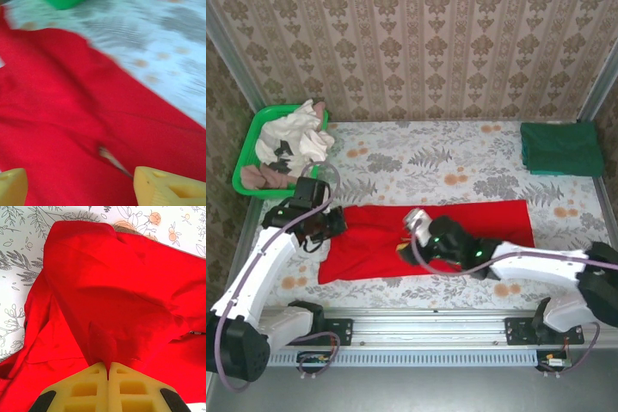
How far is the red shirt located at (x=68, y=118) beyond where the jaws currently end, along the gripper axis? Report lengths in cm.

about 15.5 cm

right shift needed to reach the red shirt located at (x=68, y=118)? Write 1 for yes and 0 for no.

0

